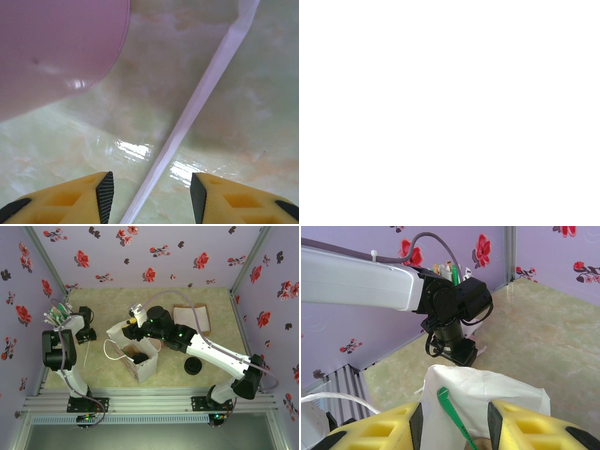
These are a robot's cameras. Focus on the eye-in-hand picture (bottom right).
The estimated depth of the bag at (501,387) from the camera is 6.9in.
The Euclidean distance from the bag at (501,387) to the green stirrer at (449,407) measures 3.5in.
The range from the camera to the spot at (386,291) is 9.0in.
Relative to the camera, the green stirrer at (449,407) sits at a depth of 9.2in.
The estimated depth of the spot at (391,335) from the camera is 26.1in.
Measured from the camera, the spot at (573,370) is 17.0in away.
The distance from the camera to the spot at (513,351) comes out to 20.0in.
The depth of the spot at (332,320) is 21.0in.
